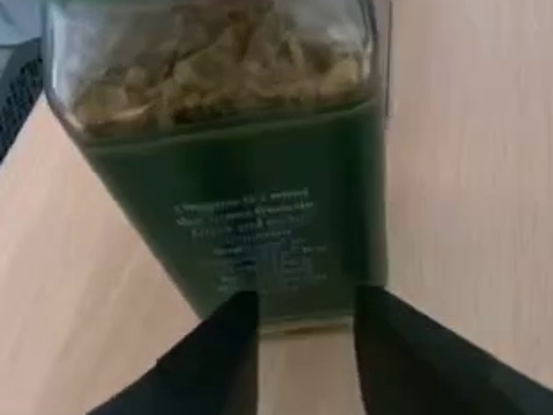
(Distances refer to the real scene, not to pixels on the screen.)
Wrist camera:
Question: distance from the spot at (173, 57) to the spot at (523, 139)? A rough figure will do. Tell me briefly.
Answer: Looks like 11 cm.

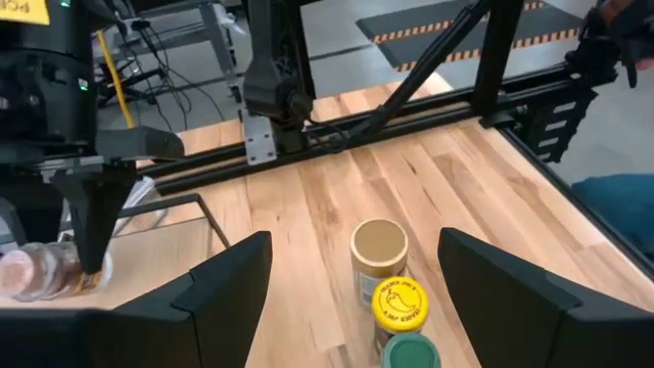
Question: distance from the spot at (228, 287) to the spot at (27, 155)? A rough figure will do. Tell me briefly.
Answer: Looks like 23 cm.

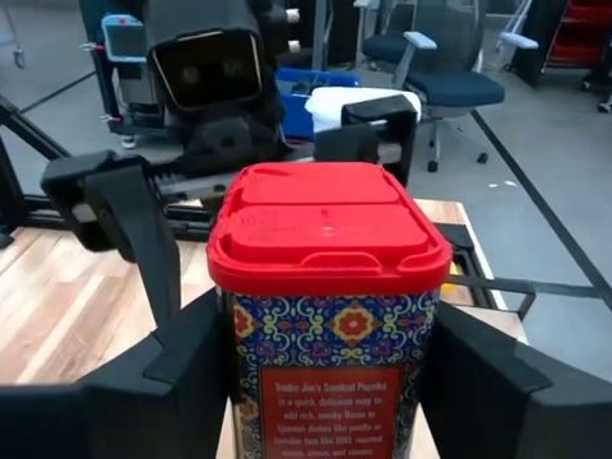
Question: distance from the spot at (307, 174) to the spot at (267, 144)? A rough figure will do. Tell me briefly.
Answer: Looks like 10 cm.

